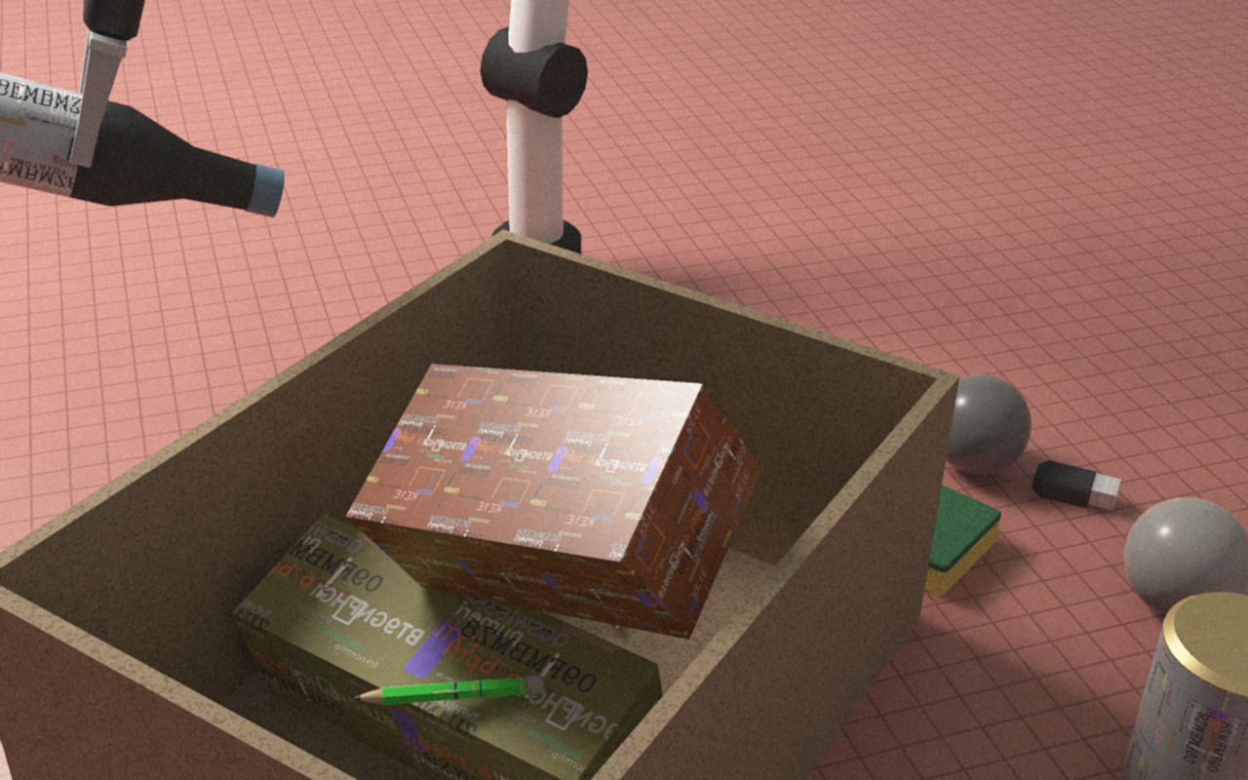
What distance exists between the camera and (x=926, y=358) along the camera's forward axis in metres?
1.15

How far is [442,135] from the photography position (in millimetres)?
1475

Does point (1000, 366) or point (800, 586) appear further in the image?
point (1000, 366)

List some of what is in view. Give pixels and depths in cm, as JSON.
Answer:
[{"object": "bottle", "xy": [121, 156], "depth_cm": 86.0}, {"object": "ball", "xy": [988, 425], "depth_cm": 98.1}]

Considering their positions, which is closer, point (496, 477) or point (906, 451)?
point (496, 477)

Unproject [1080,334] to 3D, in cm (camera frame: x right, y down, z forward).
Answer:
(35.4, -4.3, 118.0)

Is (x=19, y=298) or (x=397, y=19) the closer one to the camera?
(x=19, y=298)

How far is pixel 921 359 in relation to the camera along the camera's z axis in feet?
3.76

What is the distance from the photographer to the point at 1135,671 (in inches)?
34.16

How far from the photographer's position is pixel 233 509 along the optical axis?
788 mm

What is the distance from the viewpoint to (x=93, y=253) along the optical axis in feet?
4.14

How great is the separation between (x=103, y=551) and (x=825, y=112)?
1.00m

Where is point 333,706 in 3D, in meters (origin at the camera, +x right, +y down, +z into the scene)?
(-0.151, 0.165, 0.793)

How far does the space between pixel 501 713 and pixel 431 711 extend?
34 millimetres

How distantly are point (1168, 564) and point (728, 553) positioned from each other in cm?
25.7

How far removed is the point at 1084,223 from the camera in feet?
4.40

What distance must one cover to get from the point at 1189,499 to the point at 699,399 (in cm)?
37.1

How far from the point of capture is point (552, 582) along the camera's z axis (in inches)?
27.29
